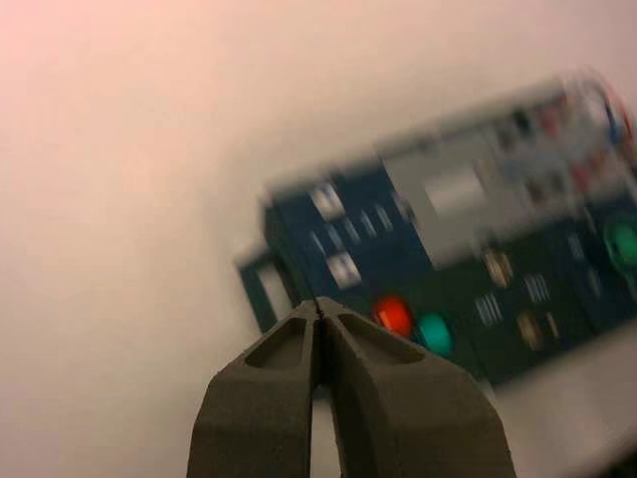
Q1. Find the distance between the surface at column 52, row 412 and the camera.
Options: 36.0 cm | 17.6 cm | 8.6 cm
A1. 36.0 cm

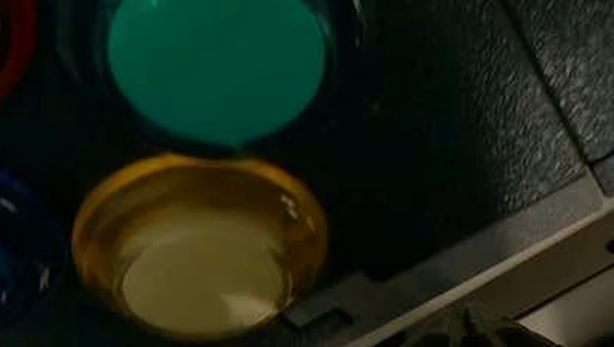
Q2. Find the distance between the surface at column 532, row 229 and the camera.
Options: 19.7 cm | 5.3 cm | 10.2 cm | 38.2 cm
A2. 10.2 cm

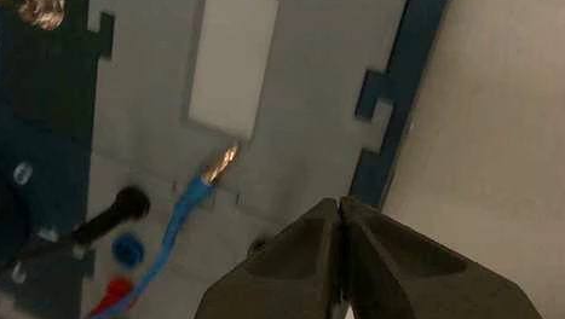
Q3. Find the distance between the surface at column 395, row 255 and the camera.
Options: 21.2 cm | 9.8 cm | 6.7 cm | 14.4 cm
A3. 9.8 cm

